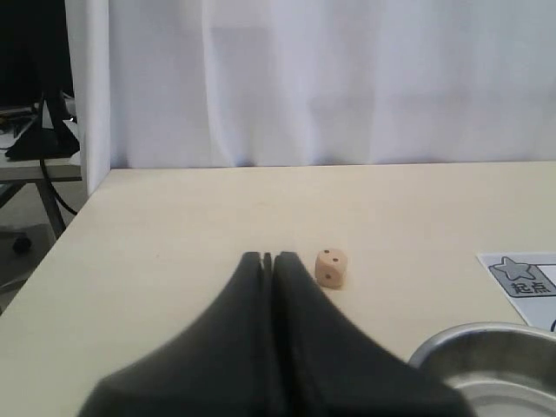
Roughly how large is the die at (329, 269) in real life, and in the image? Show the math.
Actual size ≈ 3.9 cm
Edge pixels: (326, 287), (334, 248)
Size in the image = sqrt((334 - 326)^2 + (287 - 248)^2) = 40 px
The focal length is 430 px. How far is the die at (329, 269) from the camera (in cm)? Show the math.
Distance from the camera = focal length * actual size / size in the image = 430 * 3.9 / 40 = 41.9 cm
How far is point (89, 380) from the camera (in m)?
0.344
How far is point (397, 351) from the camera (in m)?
0.365
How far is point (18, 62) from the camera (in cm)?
92.1
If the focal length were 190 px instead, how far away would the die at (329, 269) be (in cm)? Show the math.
Distance from the camera = focal length * actual size / size in the image = 190 * 3.9 / 40 = 18.5 cm
